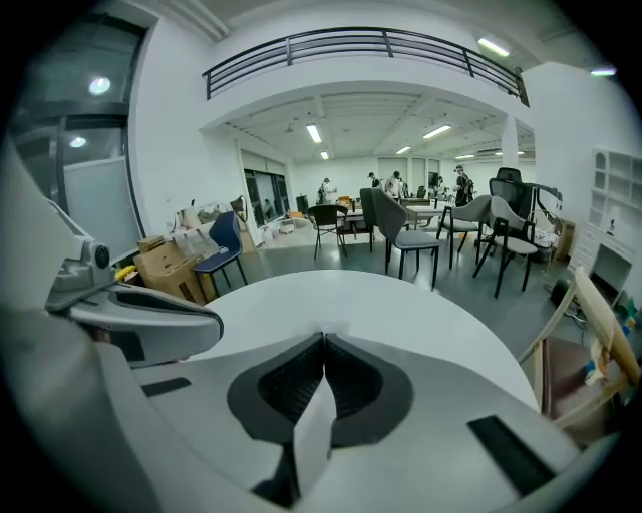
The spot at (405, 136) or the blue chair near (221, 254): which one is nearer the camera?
blue chair near (221, 254)

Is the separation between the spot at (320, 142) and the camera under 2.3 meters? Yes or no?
No

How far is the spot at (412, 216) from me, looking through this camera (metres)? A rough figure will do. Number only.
2.3

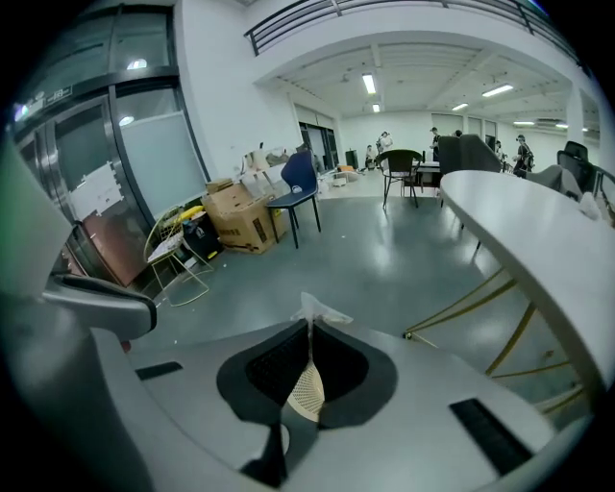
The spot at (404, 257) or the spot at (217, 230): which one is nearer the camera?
spot at (404, 257)

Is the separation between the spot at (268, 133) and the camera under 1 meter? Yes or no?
No

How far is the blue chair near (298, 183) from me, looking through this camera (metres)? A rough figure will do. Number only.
1.4

